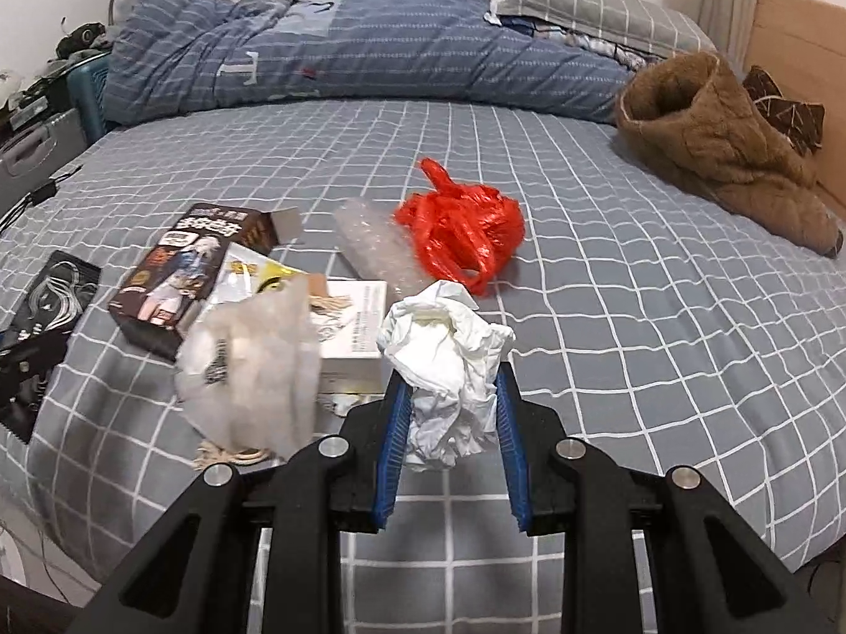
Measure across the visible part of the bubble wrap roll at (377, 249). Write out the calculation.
Real span ≈ 5.1 cm
Edges: (353, 268), (403, 230)
Span in the image = √((403 − 353)² + (268 − 230)²) = 63 px
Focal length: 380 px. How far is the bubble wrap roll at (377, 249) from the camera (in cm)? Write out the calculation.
Depth = focal length × real span / span in the image = 380 × 5.1 / 63 = 30.8 cm
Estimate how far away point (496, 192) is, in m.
0.333
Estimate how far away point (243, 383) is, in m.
0.180
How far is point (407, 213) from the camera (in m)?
0.318
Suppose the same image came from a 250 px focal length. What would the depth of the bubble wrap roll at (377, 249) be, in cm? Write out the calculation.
Depth = focal length × real span / span in the image = 250 × 5.1 / 63 = 20.2 cm
